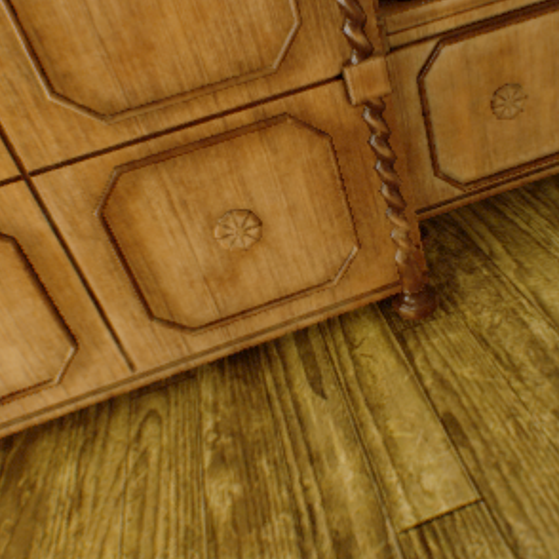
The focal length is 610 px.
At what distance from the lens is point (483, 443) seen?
1101 millimetres

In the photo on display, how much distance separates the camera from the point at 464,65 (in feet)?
4.62

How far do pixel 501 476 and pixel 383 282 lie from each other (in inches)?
19.6

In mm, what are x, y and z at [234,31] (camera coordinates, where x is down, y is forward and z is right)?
(-443, 1047, -76)

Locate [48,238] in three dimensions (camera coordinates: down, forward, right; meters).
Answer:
(-0.09, 1.21, -0.43)

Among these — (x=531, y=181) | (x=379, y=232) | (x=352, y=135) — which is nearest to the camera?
(x=352, y=135)

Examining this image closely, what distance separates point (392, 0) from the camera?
1441 mm

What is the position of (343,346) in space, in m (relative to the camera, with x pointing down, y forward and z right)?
(0.15, 1.42, 0.15)

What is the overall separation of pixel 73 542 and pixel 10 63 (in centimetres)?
86

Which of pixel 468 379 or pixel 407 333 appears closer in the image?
pixel 468 379

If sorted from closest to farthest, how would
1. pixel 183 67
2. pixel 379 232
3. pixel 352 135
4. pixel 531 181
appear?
pixel 183 67, pixel 352 135, pixel 379 232, pixel 531 181

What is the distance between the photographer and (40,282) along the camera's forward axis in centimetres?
124

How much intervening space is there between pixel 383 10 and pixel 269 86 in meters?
0.48

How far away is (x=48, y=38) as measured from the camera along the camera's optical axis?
1.01 meters

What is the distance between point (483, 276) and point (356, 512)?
2.17 ft

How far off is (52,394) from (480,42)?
49.8 inches

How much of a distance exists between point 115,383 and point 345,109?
0.78 m

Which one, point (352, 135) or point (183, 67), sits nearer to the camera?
point (183, 67)

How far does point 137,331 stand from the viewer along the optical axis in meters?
1.35

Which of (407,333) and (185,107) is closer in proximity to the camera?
(185,107)

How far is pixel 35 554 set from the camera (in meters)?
1.24

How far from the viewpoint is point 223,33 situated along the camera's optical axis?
3.43 ft

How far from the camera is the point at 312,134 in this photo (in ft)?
3.80
